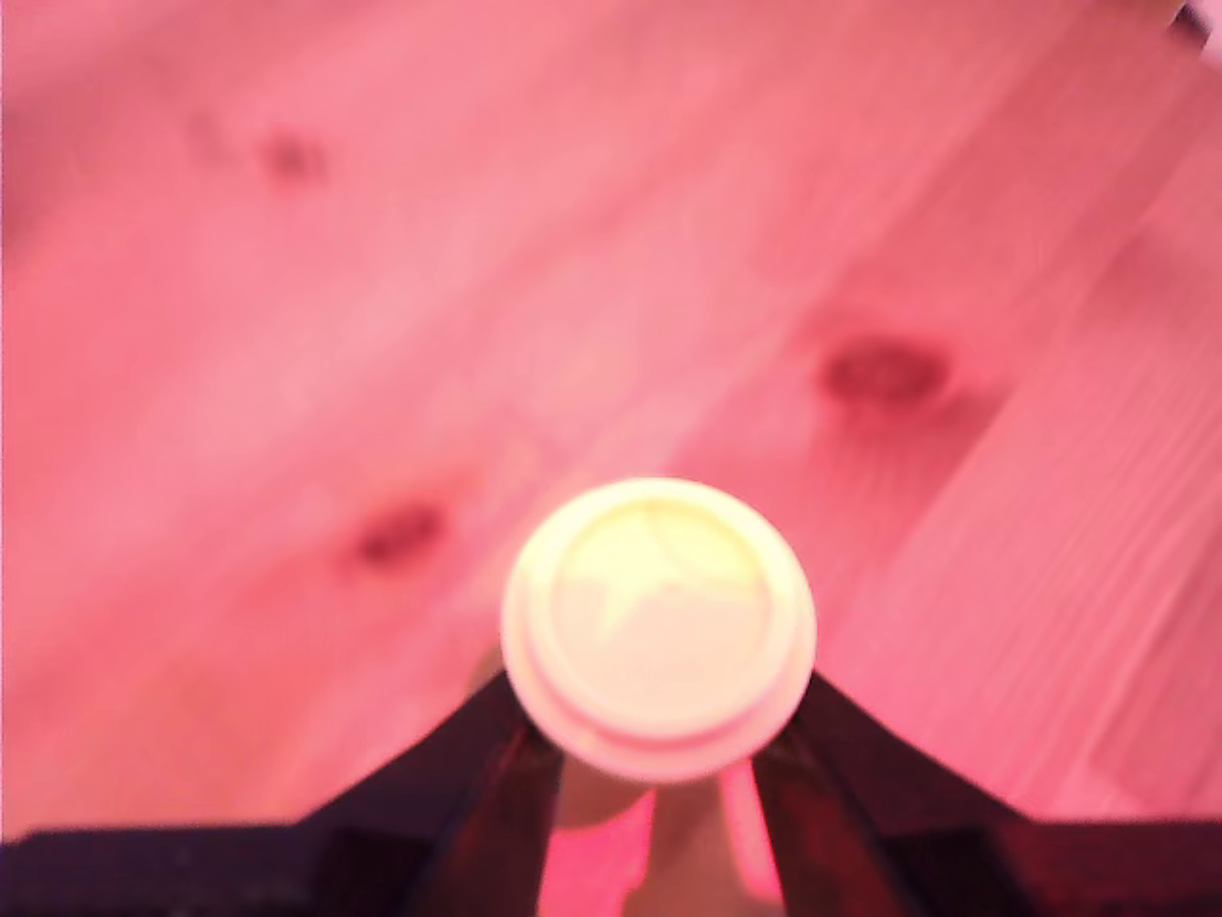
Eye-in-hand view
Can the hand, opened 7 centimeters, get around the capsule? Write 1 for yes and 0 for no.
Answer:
1
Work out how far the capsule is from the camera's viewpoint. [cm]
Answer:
About 9.4 centimeters
